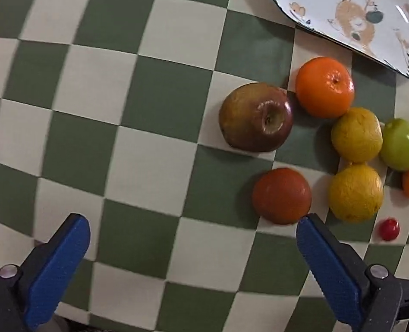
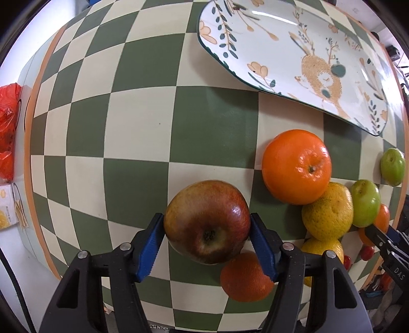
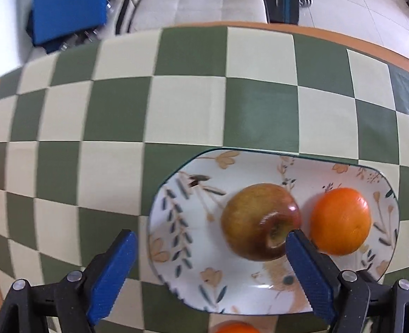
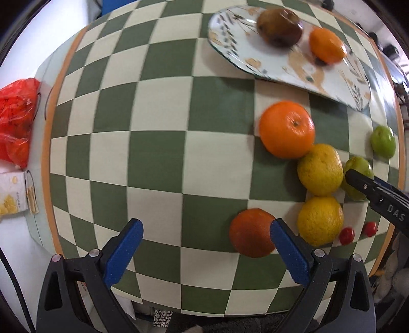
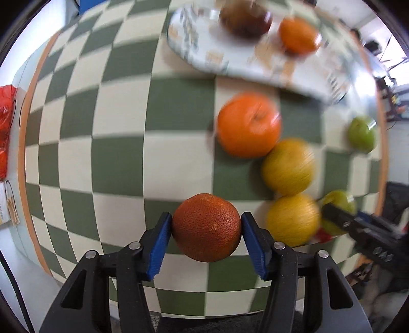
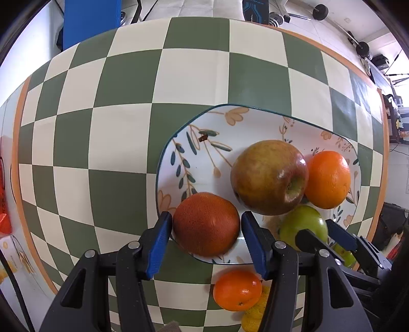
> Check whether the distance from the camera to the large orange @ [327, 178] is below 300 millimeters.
yes
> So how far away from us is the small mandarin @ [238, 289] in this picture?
around 139 millimeters
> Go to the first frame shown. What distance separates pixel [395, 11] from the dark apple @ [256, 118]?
around 297 millimeters
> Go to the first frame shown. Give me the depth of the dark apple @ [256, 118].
around 203 millimeters
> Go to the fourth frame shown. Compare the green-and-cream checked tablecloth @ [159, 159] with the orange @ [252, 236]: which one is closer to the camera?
the orange
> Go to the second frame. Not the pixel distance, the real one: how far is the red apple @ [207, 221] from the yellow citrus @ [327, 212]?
around 101 millimeters
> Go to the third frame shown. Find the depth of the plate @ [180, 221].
around 198 millimeters
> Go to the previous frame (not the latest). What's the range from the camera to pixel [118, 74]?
around 155 millimeters
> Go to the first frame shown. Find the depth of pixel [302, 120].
around 263 millimeters
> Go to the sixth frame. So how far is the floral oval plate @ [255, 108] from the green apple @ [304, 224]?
around 125 millimeters
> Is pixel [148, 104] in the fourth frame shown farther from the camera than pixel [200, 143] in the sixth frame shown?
yes
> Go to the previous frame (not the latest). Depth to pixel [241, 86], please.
around 162 millimeters
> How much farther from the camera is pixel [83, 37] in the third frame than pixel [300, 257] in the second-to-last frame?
476 millimeters
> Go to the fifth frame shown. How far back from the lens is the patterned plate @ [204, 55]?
around 147 millimeters
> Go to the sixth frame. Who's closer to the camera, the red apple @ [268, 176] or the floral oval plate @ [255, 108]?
the red apple
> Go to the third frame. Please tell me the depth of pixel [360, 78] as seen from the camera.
around 208 millimeters
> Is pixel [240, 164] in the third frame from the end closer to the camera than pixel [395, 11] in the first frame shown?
yes
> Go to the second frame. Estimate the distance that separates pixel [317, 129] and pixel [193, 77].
around 139 millimeters
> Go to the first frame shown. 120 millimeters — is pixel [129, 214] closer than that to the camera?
no
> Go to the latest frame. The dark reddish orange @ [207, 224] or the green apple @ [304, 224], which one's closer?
the dark reddish orange
